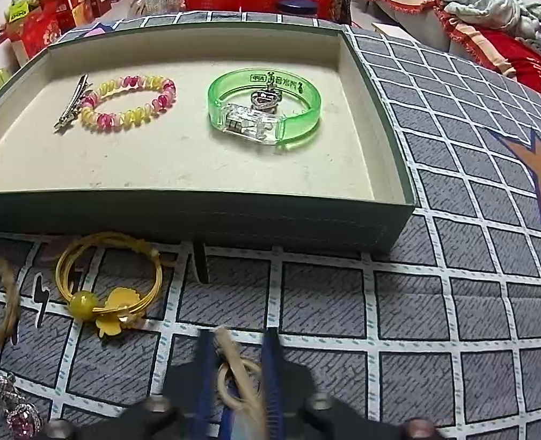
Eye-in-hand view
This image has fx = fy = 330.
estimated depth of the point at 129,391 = 10.8 centimeters
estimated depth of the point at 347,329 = 13.2 centimeters
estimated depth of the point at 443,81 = 30.4 centimeters
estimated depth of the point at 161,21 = 35.7 centimeters
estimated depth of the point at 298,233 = 14.5 centimeters
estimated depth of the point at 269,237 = 14.8 centimeters
